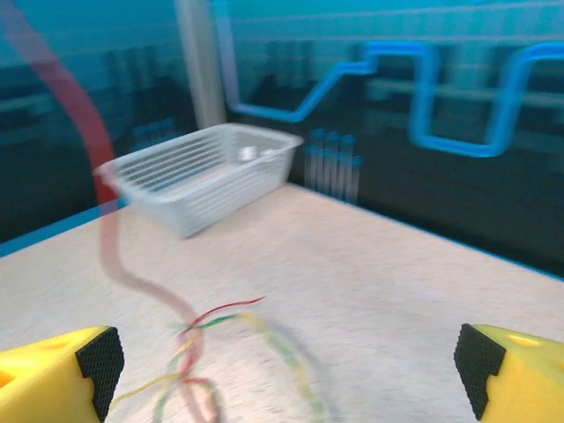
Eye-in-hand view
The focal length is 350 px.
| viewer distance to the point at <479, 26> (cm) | 44.5 |
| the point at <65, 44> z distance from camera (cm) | 64.5 |
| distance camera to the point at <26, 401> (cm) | 6.3 |
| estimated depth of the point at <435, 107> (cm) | 52.3 |
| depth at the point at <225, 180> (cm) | 59.7 |
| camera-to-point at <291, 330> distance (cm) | 43.0 |
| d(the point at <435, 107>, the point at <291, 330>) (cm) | 39.2 |
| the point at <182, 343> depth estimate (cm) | 42.3 |
